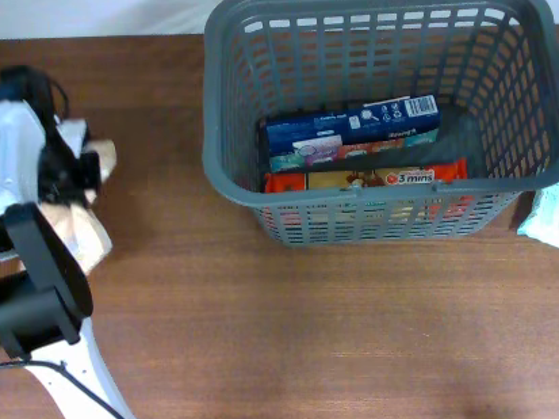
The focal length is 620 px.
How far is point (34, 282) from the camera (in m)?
0.55
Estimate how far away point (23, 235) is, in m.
0.53
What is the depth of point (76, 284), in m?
0.58
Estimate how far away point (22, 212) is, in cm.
53.5
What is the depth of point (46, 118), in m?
0.72
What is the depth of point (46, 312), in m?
0.56
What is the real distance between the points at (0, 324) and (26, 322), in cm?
2.1
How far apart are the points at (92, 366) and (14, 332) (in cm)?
8.5
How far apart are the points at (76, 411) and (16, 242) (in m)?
0.19
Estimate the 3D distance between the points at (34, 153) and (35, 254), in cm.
16.0
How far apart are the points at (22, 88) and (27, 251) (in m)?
0.23
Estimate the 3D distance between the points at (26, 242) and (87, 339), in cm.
12.5
